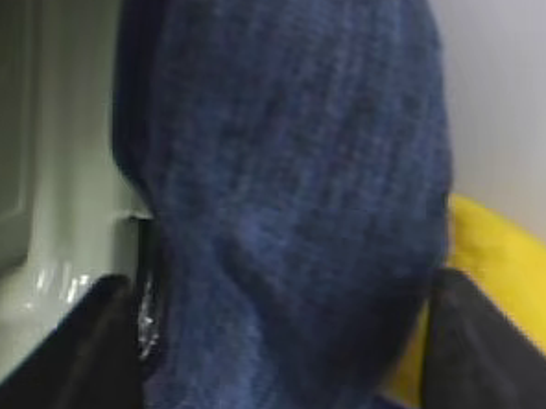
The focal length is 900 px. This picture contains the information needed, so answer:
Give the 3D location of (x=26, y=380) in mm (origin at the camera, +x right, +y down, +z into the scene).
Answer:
(-24, 17, 91)

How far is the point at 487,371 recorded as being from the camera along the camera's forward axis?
0.092m

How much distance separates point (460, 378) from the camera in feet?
0.314

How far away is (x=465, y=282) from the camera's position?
0.370ft

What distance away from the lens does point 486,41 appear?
0.641 feet

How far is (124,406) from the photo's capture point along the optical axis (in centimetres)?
10.6

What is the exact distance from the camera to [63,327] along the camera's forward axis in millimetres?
101

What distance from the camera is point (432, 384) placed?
106 millimetres

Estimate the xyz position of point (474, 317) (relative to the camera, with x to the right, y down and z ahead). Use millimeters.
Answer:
(23, 13, 102)

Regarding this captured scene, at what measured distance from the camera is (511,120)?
191 millimetres

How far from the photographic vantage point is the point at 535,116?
18.6 cm
